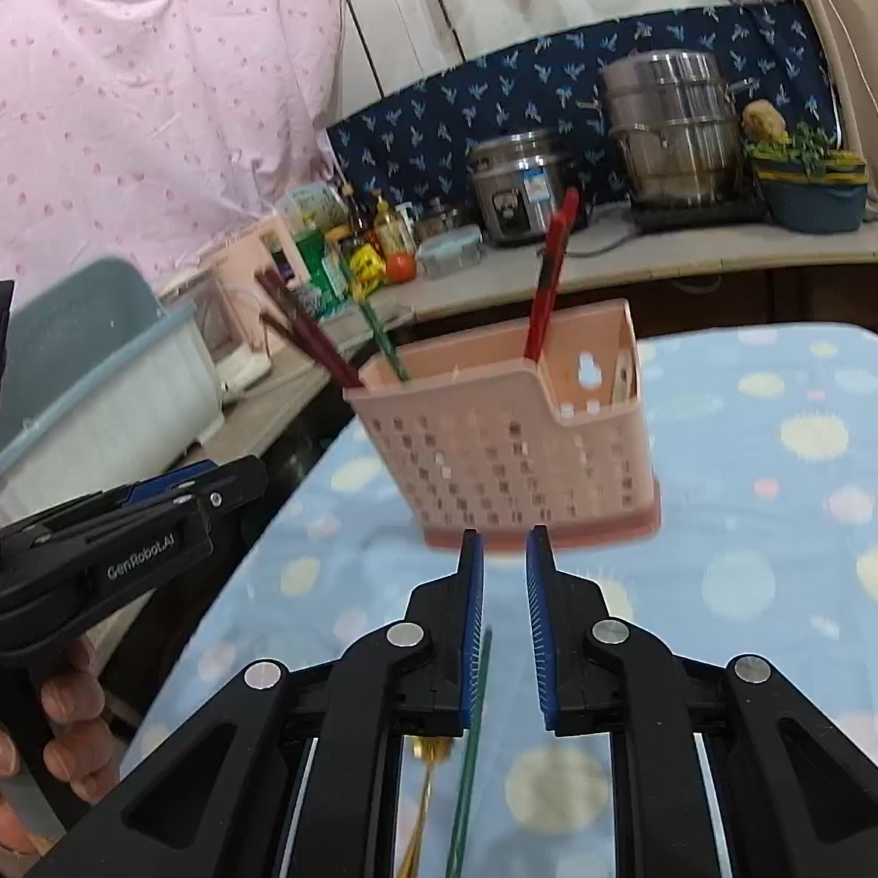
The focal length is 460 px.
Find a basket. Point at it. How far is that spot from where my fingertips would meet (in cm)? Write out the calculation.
Where the fingertips would meet: pixel (505, 558), depth ≈ 12.9 cm
Basket: pixel (497, 442), depth ≈ 28.0 cm
Ahead = object depth - fingertip depth = 28.0 - 12.9 = 15.1 cm
Right of the fingertips ≈ -0.4 cm
Down from the fingertips ≈ -2.9 cm
Distance = √(ahead² + right² + down²) = √(15.1² + (-0.4)² + (-2.9)²) = 15.4 cm
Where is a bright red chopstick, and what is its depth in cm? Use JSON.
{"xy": [559, 227], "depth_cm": 20.3}
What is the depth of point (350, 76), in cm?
110.4
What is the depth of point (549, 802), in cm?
17.8
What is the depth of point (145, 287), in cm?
52.4
